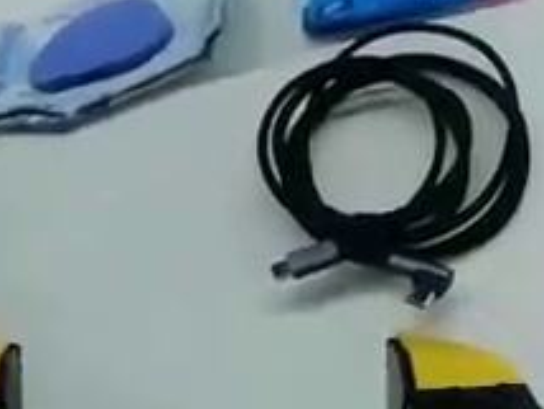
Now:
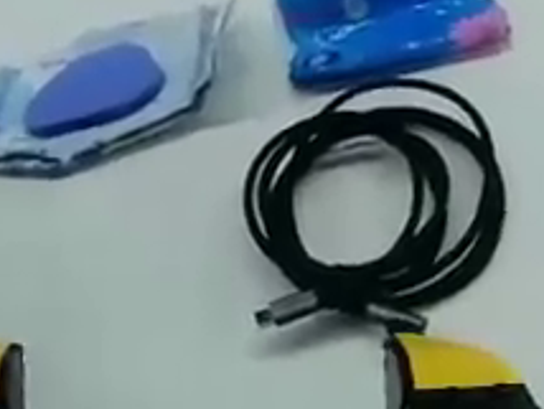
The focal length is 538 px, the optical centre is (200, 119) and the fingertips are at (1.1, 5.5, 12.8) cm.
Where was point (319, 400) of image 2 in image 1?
[334, 362]
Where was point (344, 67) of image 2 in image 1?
[359, 14]
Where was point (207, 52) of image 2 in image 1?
[216, 2]
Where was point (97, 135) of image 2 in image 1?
[104, 88]
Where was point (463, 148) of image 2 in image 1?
[485, 95]
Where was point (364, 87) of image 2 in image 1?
[381, 33]
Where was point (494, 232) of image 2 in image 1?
[520, 181]
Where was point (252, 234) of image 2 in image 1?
[267, 184]
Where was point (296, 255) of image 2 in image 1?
[312, 204]
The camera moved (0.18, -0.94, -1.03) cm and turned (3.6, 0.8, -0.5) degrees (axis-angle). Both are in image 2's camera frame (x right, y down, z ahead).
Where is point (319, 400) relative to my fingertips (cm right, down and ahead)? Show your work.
Same point in image 1: (334, 362)
Lens distortion: too large to triangulate
Depth by eye ≈ 17.3 cm
Right of the camera ≈ 4.3 cm
Down from the camera ≈ 10.2 cm
Offset = (right, down, depth) − fingertips = (4.3, 10.2, 17.3) − (1.1, 5.5, 12.8) = (3.2, 4.7, 4.5) cm
Between the fingers? no
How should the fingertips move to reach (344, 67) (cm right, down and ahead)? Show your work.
Same point in image 1: (359, 14)
Lens distortion: too large to triangulate
Depth by eye ≈ 28.2 cm
Right of the camera ≈ 7.8 cm
Down from the camera ≈ -2.8 cm
Offset = (right, down, depth) − fingertips = (7.8, -2.8, 28.2) − (1.1, 5.5, 12.8) = (6.7, -8.3, 15.4) cm
Between the fingers? no
